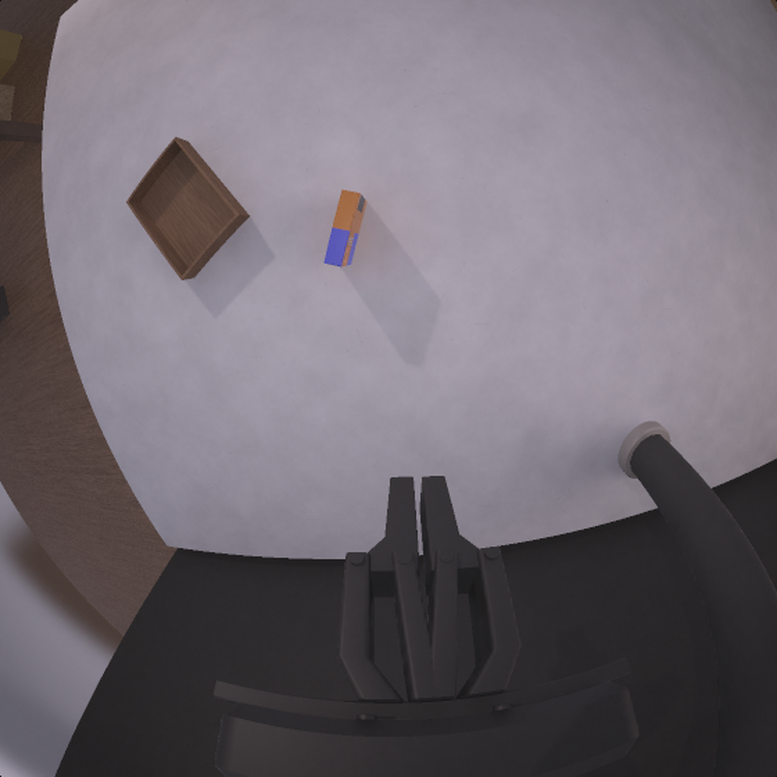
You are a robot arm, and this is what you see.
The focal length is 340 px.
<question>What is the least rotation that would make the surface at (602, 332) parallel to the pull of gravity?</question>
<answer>Roughly 90 degrees</answer>
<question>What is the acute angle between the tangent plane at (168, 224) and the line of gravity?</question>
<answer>Roughly 90 degrees</answer>
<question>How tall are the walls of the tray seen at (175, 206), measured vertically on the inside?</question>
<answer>Roughly 0.023 m</answer>
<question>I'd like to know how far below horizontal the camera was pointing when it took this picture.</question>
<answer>Roughly 67 degrees</answer>
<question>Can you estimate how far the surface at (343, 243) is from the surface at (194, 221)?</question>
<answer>Roughly 0.201 m</answer>
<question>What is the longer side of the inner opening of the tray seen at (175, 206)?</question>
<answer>Roughly 0.135 m</answer>
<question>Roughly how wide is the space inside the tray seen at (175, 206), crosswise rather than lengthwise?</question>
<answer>Roughly 0.096 m</answer>
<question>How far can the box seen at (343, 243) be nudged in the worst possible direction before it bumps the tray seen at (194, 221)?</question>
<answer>Roughly 0.109 m</answer>
